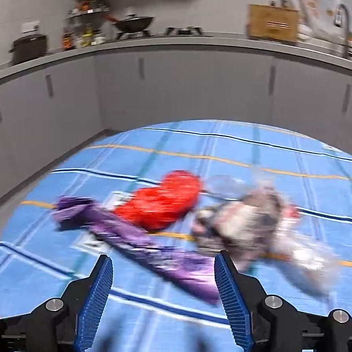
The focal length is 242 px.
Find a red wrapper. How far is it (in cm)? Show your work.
Position in the image: (164, 201)
Endpoints: (152, 187), (172, 224)
Apparent size = √((172 - 152)² + (224 - 187)²) = 42 px
True size ≈ 4.4 cm
Depth = focal length · true size / apparent size = 242 · 4.4 / 42 = 25.4 cm
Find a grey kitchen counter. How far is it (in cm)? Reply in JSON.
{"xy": [184, 43], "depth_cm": 119.5}
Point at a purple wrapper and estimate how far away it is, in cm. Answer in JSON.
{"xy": [141, 246], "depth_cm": 20.8}
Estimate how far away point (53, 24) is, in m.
1.594
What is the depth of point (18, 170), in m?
1.320
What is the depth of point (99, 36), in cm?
159.4
